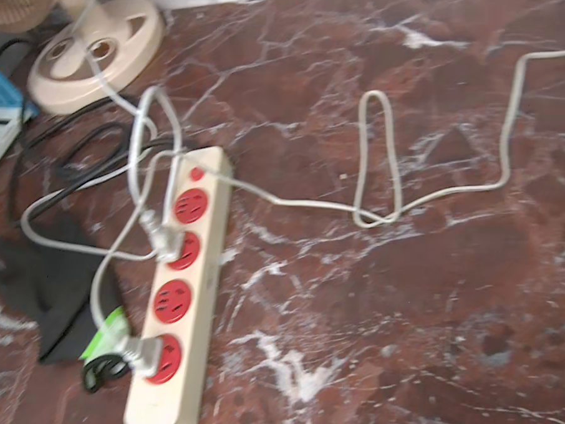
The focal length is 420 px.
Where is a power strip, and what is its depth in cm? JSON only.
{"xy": [162, 412], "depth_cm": 30.5}
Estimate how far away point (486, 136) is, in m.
0.366
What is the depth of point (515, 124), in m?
0.363
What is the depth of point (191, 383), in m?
0.320
